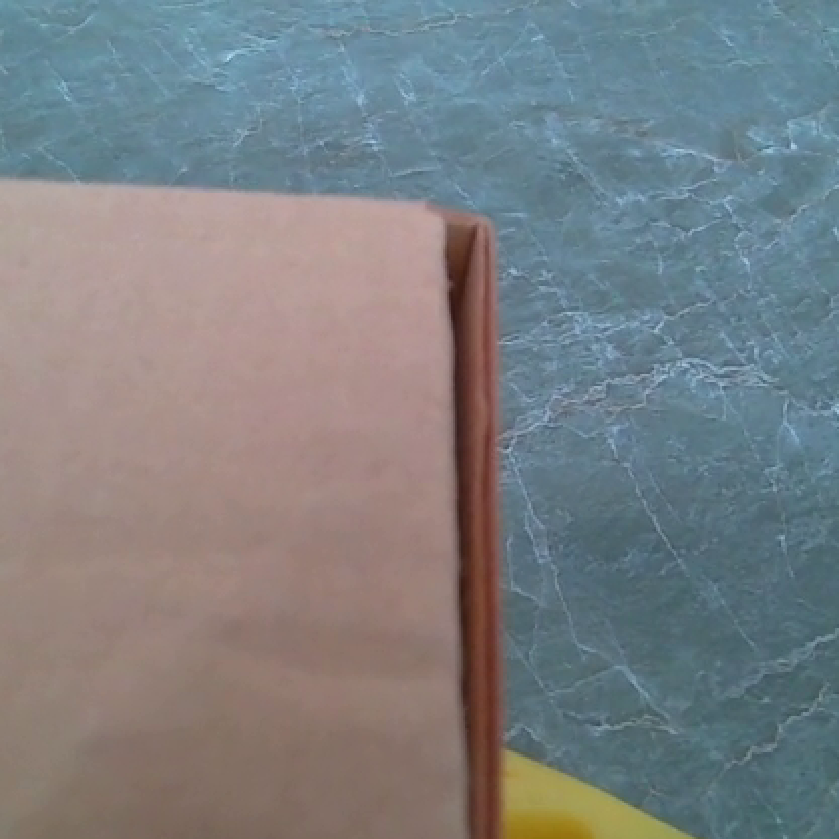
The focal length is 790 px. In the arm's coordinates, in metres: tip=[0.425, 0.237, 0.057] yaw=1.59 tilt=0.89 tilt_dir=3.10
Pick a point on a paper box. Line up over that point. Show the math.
Paper box: pixel (127, 463)
Spot straight below the gripper: (396, 791)
Offset right in the picture ~ -0.024 m
Offset up in the picture ~ 0.016 m
Picture right, in the arm's axes = (cos(yaw), sin(yaw)) = (cos(1.59), sin(1.59)) = (-0.019, 1.000)
Picture up, in the arm's axes = (-sin(yaw), cos(yaw)) = (-1.000, -0.019)
Move = offset right * picture right + offset up * picture up = -0.024 * (-0.019, 1.000) + 0.016 * (-1.000, -0.019) = (-0.016, -0.024) m
Goal = tip + move = (0.425, 0.237) + (-0.016, -0.024) = (0.409, 0.213) m
Length of the move = sqrt((-0.016)**2 + (-0.024)**2) = 0.029 m
Already lined up (within 0.02 m)? 0.029 >= 0.02, so no
